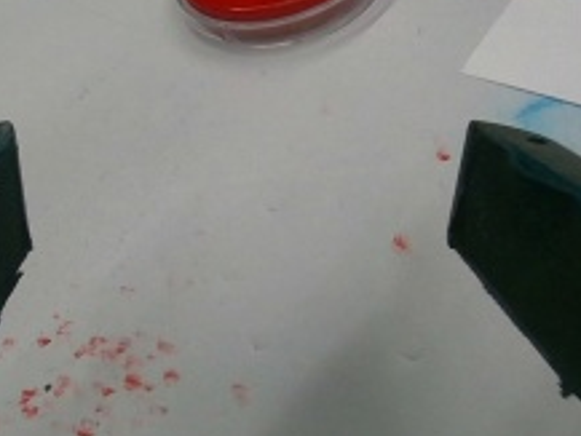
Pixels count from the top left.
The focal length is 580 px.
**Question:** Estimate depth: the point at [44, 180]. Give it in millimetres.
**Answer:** 194 millimetres.

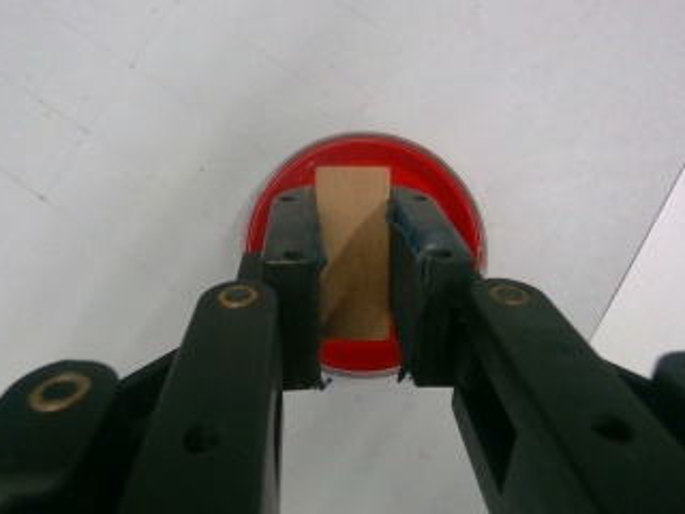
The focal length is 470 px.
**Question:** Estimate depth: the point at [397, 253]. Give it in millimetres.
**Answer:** 98 millimetres.

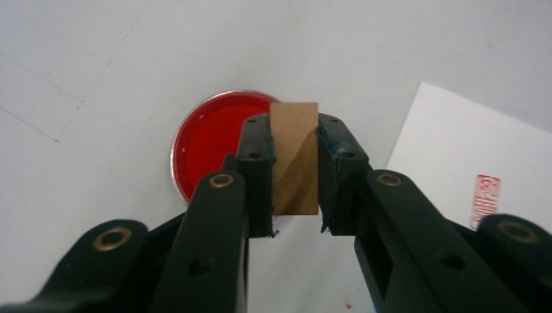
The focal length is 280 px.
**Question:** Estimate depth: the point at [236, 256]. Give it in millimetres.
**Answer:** 53 millimetres.

